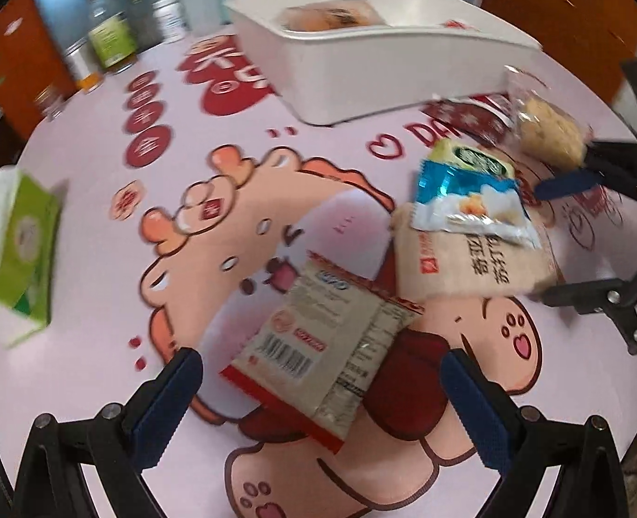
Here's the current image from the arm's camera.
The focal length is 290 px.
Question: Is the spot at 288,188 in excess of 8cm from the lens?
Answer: Yes

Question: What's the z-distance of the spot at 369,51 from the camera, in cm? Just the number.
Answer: 15.9

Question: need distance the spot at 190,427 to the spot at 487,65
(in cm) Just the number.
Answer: 38.1

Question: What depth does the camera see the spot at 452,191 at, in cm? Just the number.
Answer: 14.4

